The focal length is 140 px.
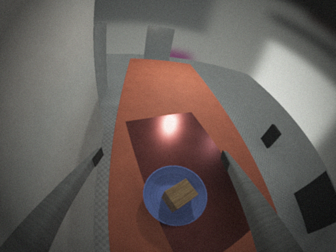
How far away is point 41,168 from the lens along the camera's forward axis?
1.217ft

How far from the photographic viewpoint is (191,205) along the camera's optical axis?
32.3cm

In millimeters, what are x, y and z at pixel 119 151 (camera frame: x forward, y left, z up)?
(414, 154, -81)

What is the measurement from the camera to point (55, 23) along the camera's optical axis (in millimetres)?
336

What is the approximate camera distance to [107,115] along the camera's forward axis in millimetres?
1791

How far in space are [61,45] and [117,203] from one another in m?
0.730

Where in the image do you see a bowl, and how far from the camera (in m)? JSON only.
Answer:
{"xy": [165, 181], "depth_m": 0.364}

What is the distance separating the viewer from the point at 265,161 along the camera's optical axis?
1660mm

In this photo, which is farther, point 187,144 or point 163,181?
point 187,144

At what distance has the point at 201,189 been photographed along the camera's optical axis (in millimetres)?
343

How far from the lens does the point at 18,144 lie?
0.251 m

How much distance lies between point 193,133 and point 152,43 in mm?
2486

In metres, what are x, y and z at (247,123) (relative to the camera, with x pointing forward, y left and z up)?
(2.255, -1.467, 0.043)

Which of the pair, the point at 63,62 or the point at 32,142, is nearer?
the point at 32,142

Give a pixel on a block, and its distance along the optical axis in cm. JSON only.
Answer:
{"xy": [179, 195], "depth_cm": 28.8}

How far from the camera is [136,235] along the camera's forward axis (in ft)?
0.812

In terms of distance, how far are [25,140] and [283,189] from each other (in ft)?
8.372

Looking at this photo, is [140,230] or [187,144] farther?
[187,144]

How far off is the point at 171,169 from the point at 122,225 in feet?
0.669
